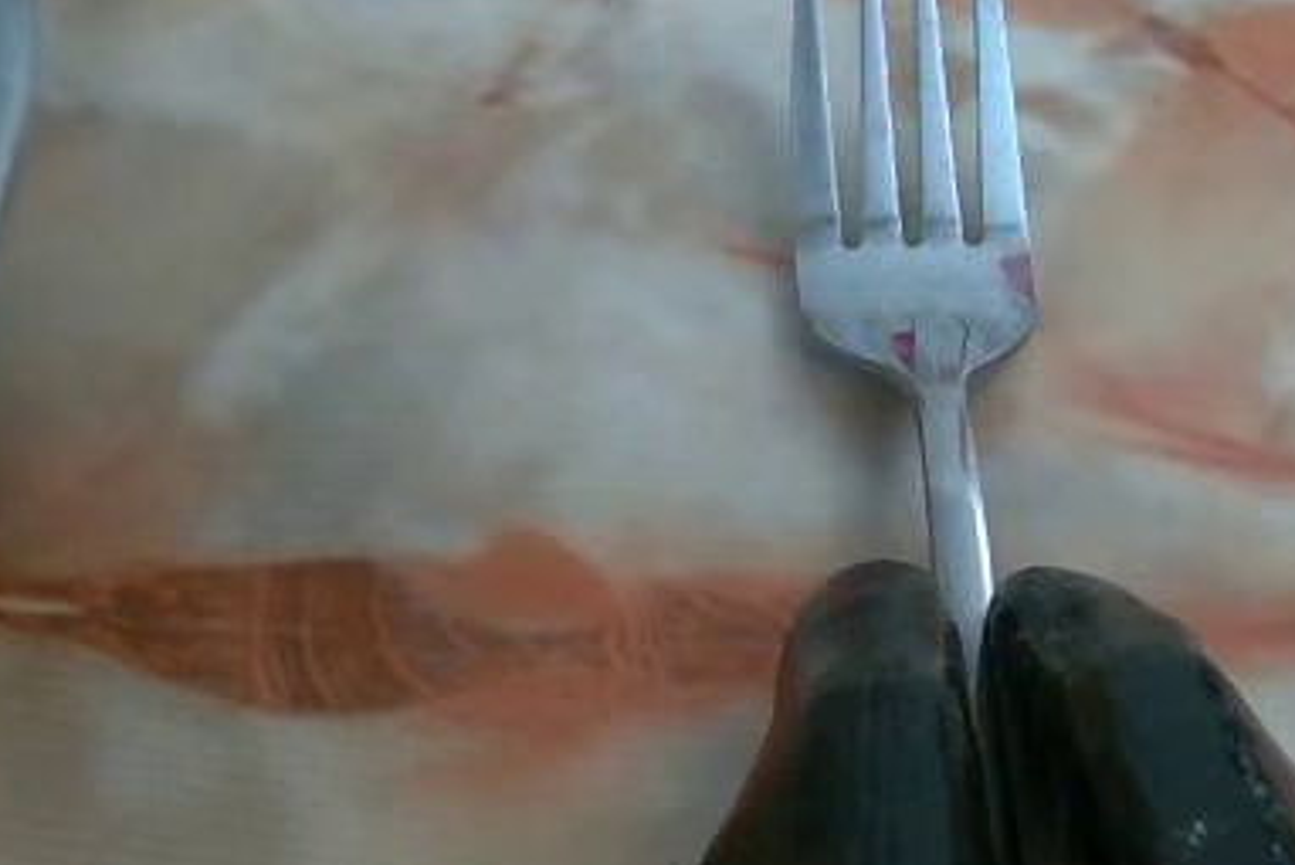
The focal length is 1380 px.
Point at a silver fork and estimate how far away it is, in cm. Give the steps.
Position in the image: (930, 300)
Opposite edges: (803, 312), (1033, 289)
Size in pixels = √((1033 - 803)² + (312 - 289)²) = 231 px
Real size ≈ 2.4 cm
Distance from the camera = focal length × real size / size in pixels = 1380 × 2.4 / 231 = 14.3 cm
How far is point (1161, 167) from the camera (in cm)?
15.2
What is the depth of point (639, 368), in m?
0.133
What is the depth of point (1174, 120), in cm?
15.8
